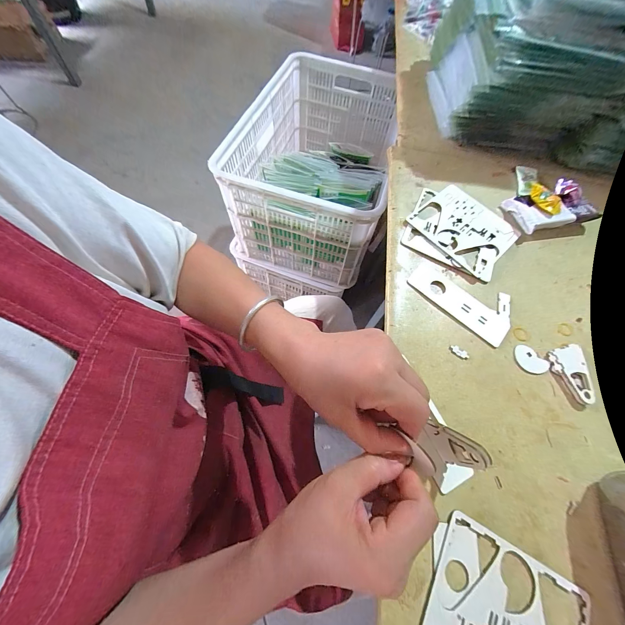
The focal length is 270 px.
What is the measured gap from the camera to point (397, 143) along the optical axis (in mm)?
549

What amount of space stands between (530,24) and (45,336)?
73.4cm

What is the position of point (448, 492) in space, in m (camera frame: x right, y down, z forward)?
(0.145, 0.191, 0.287)

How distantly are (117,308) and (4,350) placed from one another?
65 mm

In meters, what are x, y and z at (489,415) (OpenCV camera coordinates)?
(0.215, 0.125, 0.328)

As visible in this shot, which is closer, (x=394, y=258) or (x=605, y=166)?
(x=394, y=258)

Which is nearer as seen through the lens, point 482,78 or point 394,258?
point 394,258

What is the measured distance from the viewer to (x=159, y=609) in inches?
8.15

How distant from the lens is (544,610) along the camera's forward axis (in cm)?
25.4

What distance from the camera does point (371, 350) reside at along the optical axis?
0.204m

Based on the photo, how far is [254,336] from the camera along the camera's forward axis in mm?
256

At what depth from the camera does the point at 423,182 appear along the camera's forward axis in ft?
1.598

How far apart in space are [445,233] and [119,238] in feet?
1.429

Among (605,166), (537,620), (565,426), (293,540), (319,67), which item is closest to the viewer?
(293,540)

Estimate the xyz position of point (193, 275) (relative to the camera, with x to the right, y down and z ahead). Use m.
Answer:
(-0.134, -0.042, 0.303)

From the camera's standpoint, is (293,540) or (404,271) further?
(404,271)

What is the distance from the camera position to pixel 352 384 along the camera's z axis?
19.0 centimetres

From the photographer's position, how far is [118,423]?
20.1cm

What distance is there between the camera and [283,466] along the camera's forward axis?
44.1 cm

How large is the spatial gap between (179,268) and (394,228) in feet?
1.049

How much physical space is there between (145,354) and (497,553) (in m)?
0.387

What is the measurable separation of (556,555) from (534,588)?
0.042m

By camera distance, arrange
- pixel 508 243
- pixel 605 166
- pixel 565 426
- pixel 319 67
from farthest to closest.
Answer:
pixel 319 67 > pixel 605 166 > pixel 508 243 > pixel 565 426
